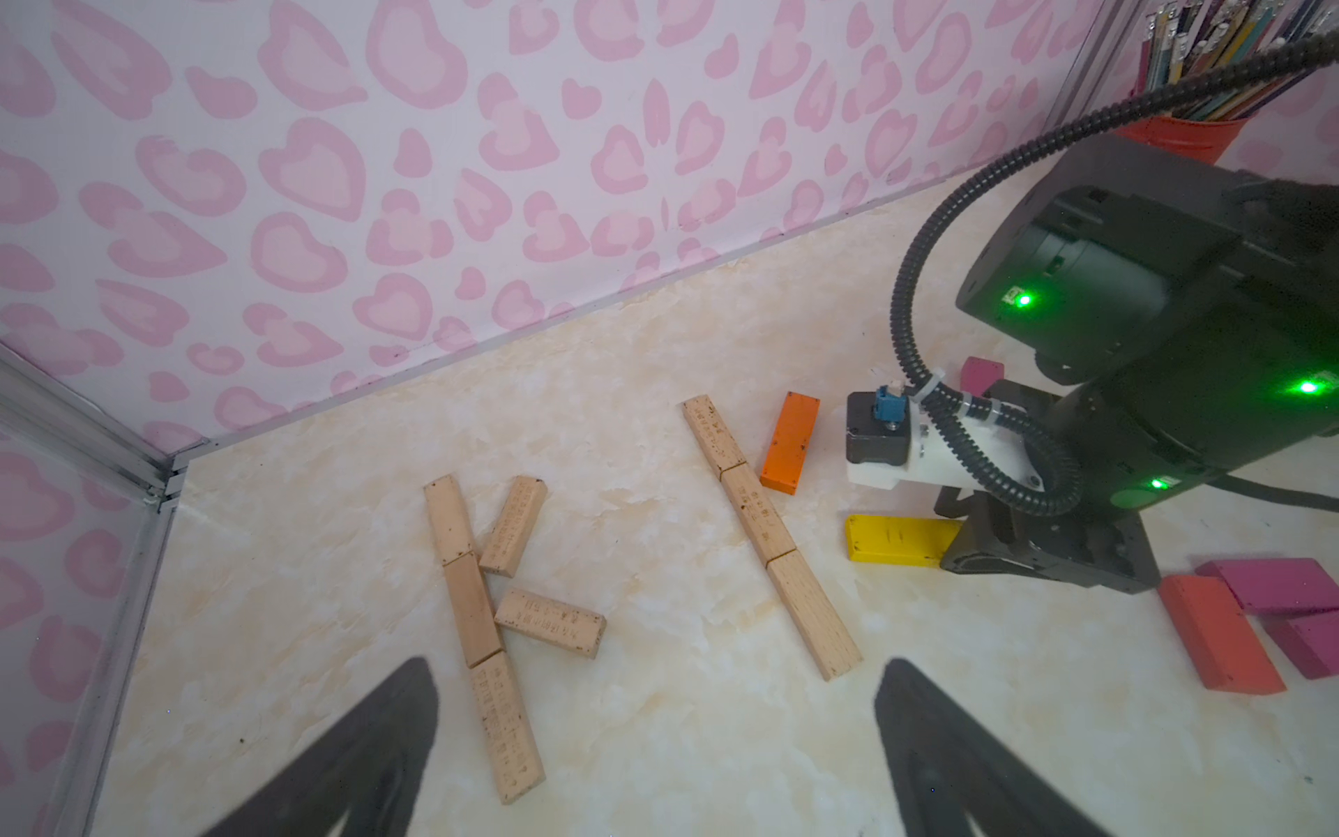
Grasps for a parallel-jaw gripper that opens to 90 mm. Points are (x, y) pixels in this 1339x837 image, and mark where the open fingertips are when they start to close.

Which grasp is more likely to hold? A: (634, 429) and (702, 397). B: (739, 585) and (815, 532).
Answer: B

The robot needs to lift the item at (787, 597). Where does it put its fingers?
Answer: [[729, 527], [782, 504]]

